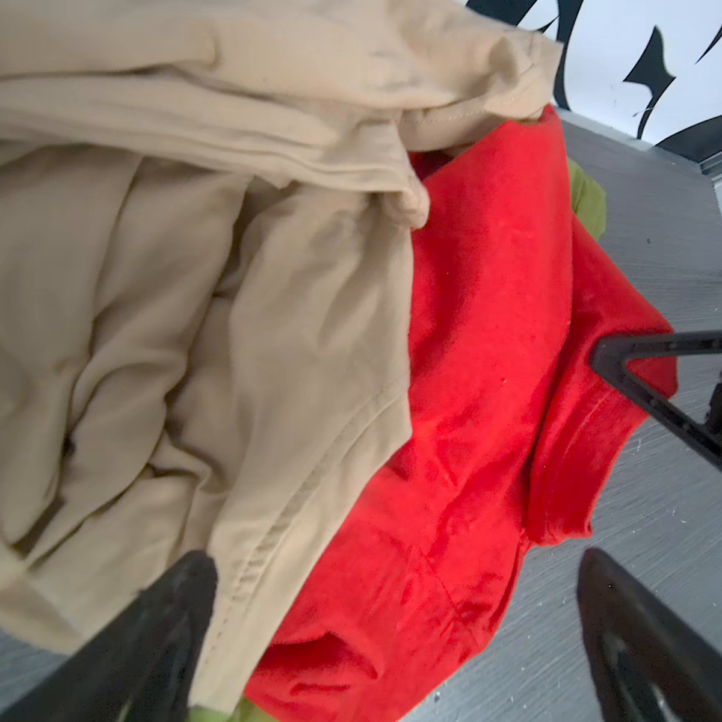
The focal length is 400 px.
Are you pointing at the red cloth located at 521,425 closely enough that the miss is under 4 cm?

No.

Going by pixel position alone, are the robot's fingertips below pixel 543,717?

No.

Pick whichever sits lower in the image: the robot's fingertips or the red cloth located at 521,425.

The robot's fingertips.

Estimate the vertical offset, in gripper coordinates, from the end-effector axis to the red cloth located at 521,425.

0.041 m down.

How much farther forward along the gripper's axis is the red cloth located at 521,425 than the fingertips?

Approximately 0.109 m.

